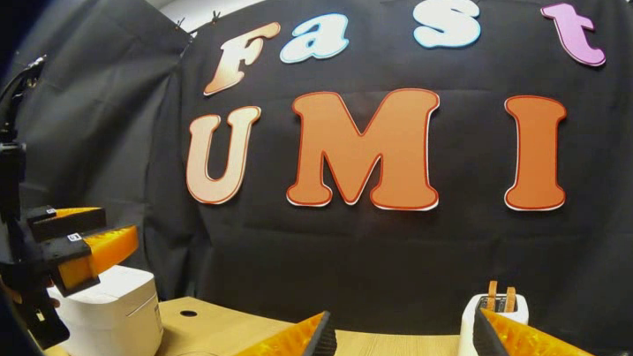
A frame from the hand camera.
How much distance separates the camera from the spot at pixel (371, 288), in centimetres? No need to be exact. Just the number. -> 62
Please give distance of the spot at pixel (518, 287) from the spot at pixel (500, 196). Use centimetres. No need to be exact. Just the number. -> 26
What depth would a depth sensor at the camera report for the spot at pixel (518, 287), in centimetres? No need to be exact. Just the number. -> 48
Depth estimate for the spot at pixel (302, 57), please. Use centimetres. No need to be exact. Just the number. -> 76
